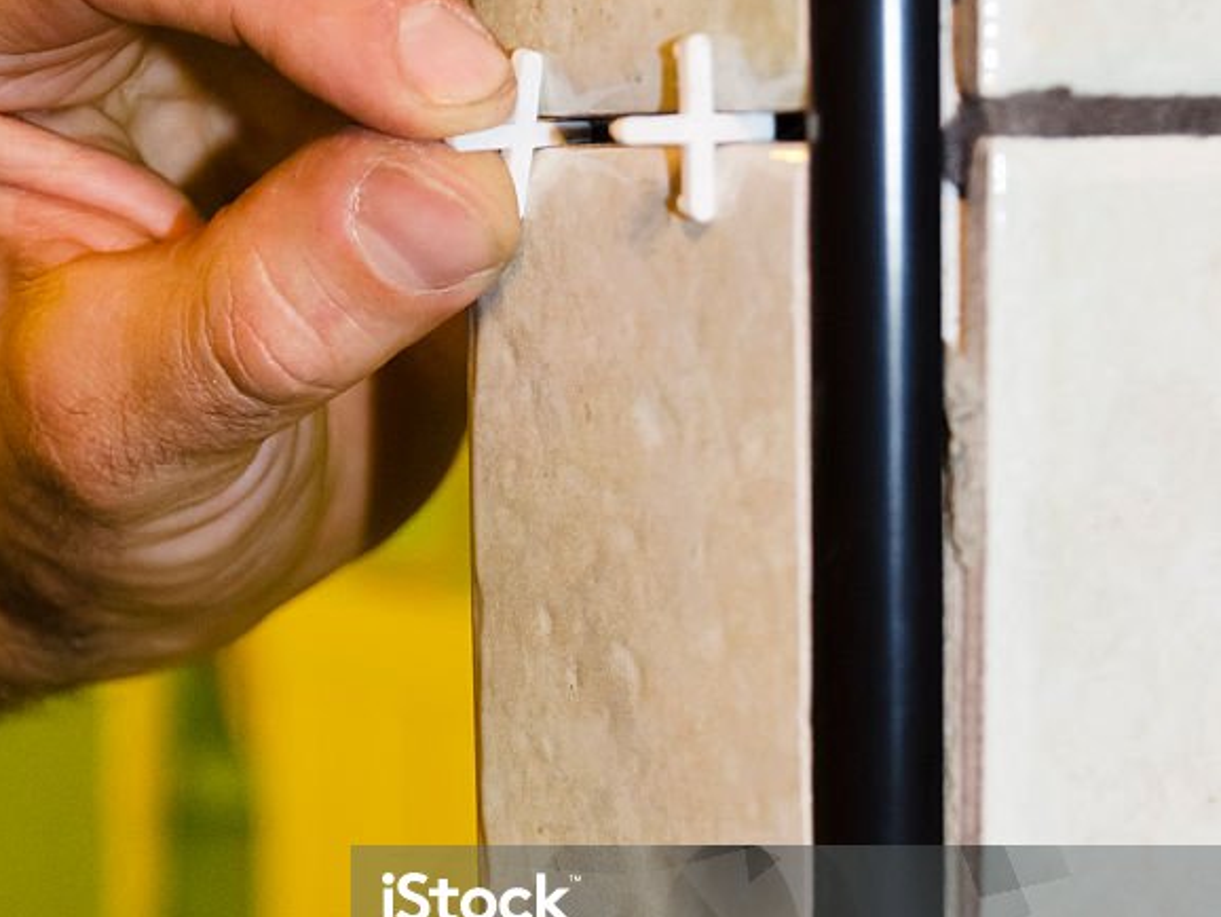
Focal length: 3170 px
the point at x=573, y=370 camera depth: 40 cm
camera depth of the white plastic tile spacer seen at x=696, y=127: 37 cm
the point at x=1165, y=685 distance to camera: 37 cm
est. distance the point at x=294, y=20 to the white plastic tile spacer seen at x=696, y=127: 6 cm
range the point at x=1141, y=666 to the point at x=573, y=370: 8 cm
the point at x=294, y=20 distance from lens: 40 cm
